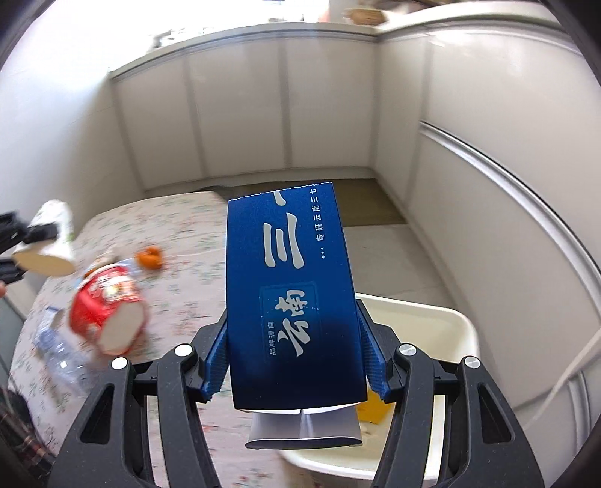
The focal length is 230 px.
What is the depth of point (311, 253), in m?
0.102
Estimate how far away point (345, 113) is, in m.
0.869
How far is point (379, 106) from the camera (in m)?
0.813
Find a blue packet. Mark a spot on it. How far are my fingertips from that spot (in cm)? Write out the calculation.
Where the fingertips would meet: at (298, 312), depth ≈ 12.9 cm
Blue packet: at (293, 322), depth ≈ 9.2 cm
Ahead = object depth - fingertip depth = 9.2 - 12.9 = -3.7 cm
Right of the fingertips ≈ -0.2 cm
Down from the fingertips ≈ -0.6 cm
Distance = √(ahead² + right² + down²) = √((-3.7)² + (-0.2)² + (-0.6)²) = 3.8 cm
